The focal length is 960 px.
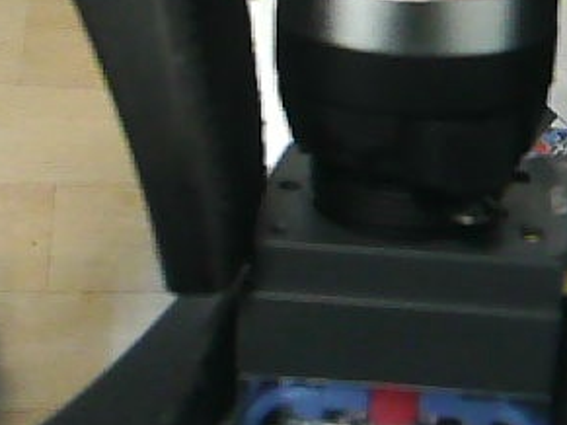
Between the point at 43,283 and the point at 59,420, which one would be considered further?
the point at 43,283

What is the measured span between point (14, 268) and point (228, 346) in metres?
1.035

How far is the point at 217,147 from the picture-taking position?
85 mm

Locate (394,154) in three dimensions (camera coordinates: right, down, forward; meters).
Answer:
(0.010, -0.005, 0.085)

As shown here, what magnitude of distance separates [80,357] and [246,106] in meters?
1.018

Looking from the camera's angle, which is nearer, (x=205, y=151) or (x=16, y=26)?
(x=205, y=151)

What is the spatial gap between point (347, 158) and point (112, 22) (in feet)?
0.078

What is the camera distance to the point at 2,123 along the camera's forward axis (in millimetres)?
1141

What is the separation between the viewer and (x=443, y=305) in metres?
0.091

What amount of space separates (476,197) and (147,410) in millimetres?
35

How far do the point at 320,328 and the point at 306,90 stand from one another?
2.3 centimetres

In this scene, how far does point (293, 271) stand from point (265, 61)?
0.292 meters

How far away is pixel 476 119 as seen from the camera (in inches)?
3.28

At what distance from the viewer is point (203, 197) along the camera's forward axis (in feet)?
0.283

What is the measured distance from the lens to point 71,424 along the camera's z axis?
0.274ft

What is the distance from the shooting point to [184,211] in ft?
0.285

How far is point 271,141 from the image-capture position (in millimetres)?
366

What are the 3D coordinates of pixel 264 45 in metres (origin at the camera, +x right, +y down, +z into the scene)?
(-0.008, -0.066, 0.378)

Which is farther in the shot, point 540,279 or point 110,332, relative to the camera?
point 110,332

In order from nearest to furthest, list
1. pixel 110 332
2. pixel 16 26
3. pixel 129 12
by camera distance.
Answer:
pixel 129 12, pixel 110 332, pixel 16 26

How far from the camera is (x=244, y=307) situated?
0.094m

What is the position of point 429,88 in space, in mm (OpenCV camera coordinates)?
(12, -10, 80)

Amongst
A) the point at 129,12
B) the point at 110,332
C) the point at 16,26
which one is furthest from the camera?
the point at 16,26
